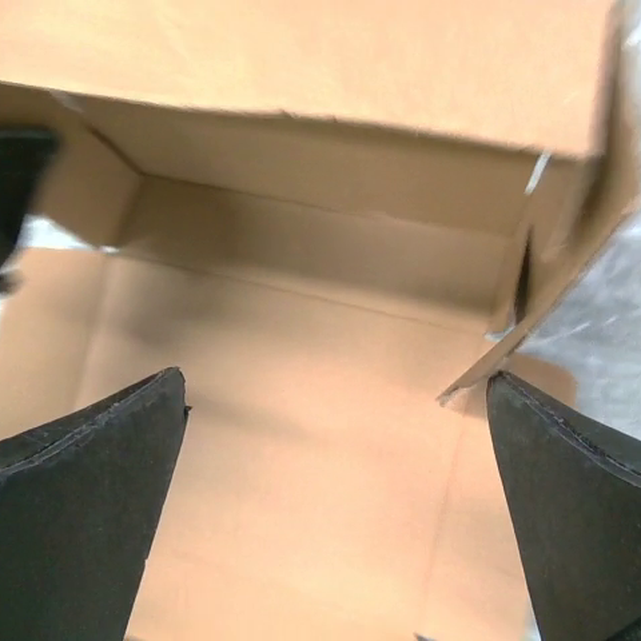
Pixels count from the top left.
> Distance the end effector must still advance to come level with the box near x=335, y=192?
18.1 cm
